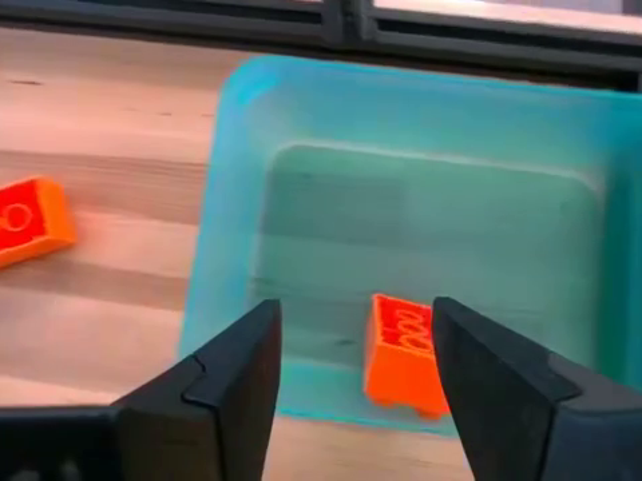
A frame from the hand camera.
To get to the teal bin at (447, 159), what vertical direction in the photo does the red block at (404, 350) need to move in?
up

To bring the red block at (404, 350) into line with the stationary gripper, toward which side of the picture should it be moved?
left

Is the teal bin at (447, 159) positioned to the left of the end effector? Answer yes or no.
no

